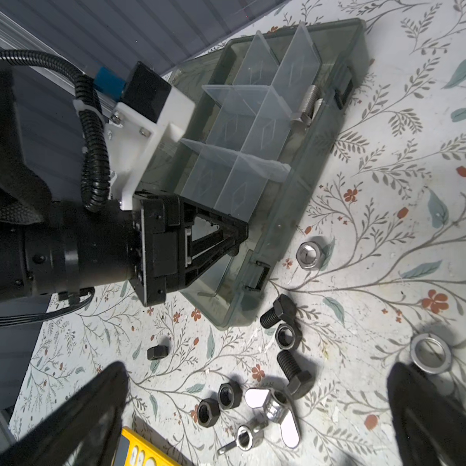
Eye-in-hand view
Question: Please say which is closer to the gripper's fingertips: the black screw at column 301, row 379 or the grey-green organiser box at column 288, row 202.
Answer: the black screw

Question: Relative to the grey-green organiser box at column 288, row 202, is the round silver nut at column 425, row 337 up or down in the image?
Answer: down

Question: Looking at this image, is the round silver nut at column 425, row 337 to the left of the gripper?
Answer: no

